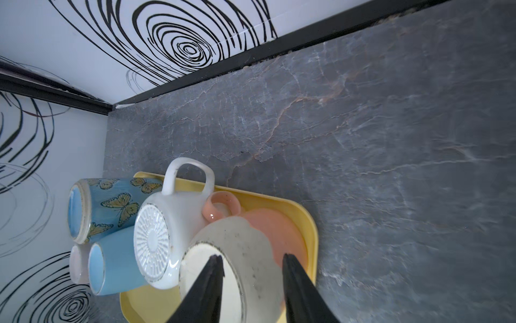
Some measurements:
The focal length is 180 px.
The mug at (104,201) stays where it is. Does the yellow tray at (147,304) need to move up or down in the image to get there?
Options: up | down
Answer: up
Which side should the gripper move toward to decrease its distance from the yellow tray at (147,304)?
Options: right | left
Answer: left
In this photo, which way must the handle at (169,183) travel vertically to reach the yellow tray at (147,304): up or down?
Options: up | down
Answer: down
